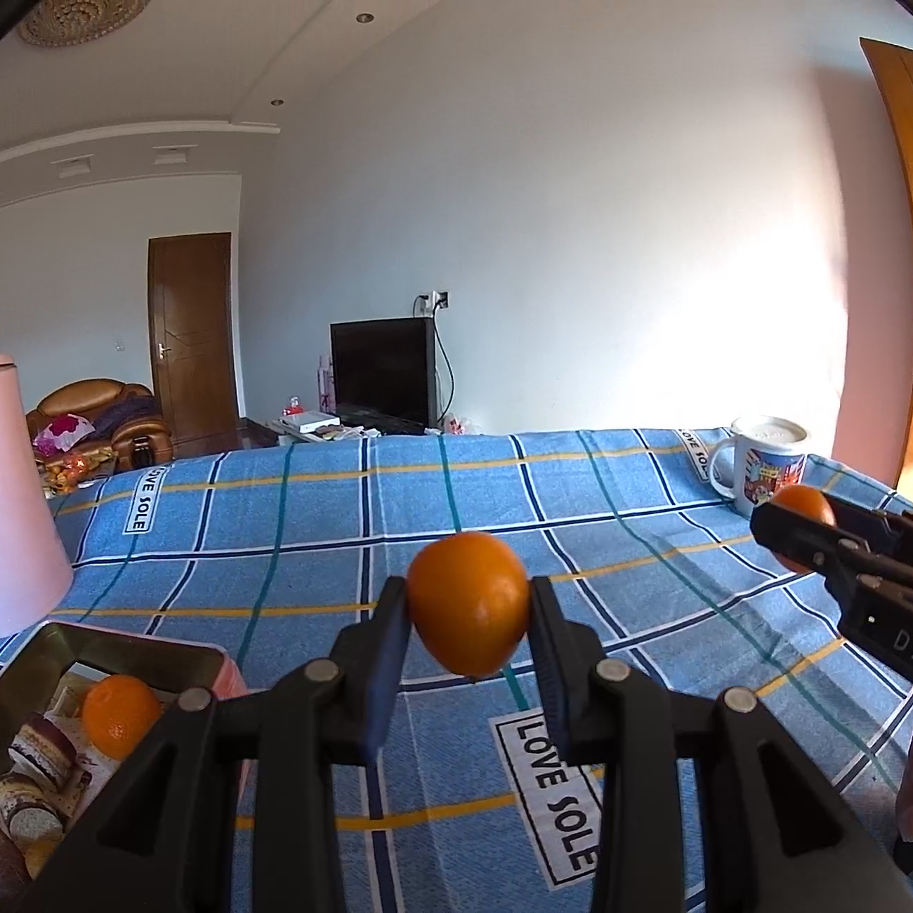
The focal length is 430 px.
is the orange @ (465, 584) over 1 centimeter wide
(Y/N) Y
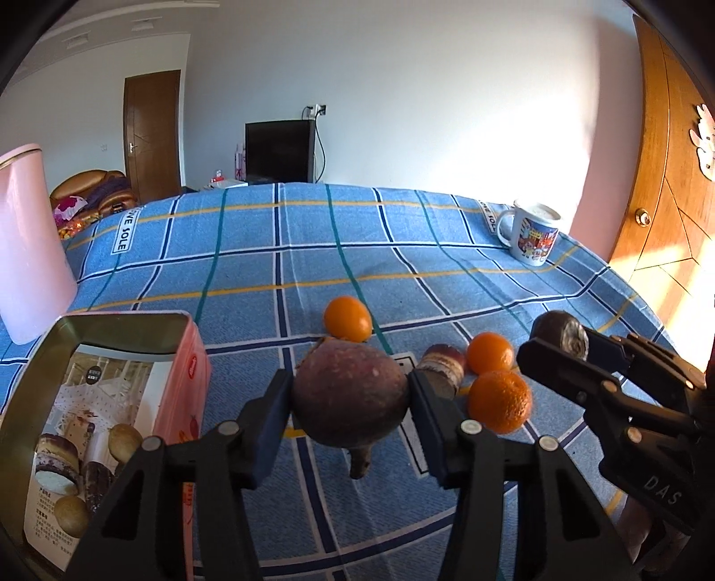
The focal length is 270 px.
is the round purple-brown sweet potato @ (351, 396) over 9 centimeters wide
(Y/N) N
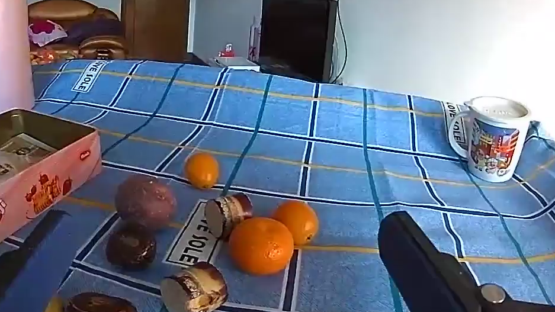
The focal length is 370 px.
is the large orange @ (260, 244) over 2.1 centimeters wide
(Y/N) Y
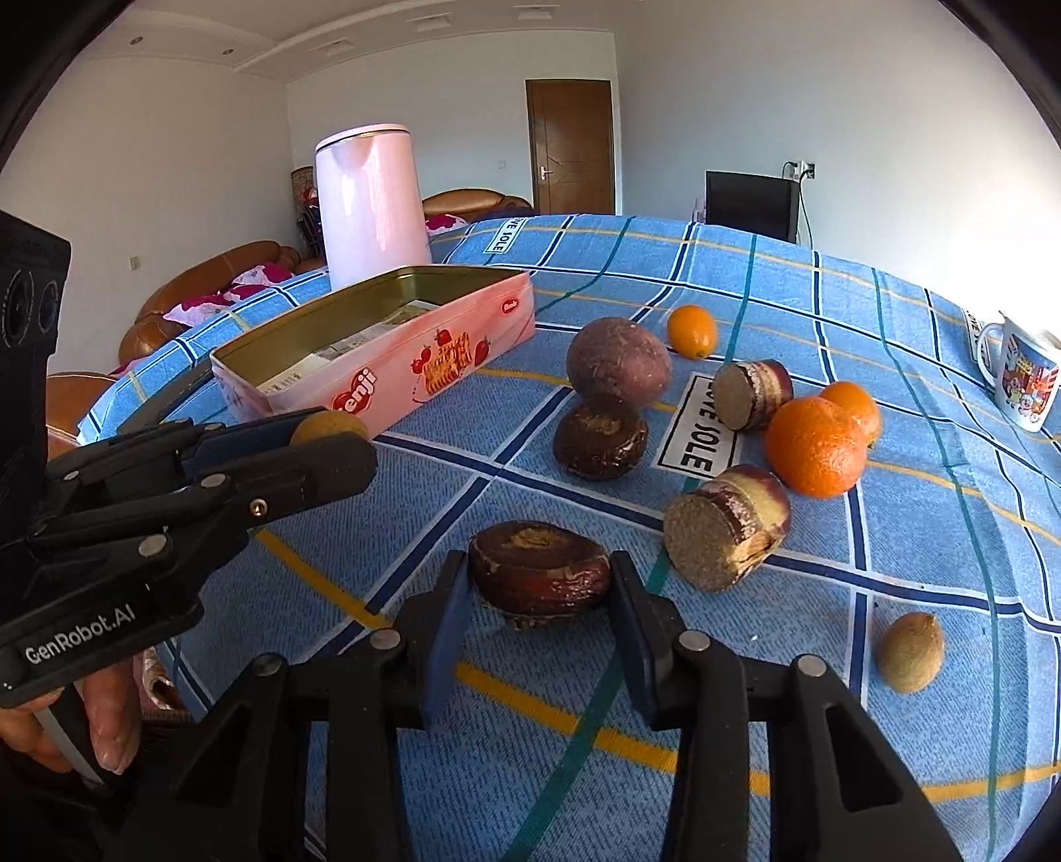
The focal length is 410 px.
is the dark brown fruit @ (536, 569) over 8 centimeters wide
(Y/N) N
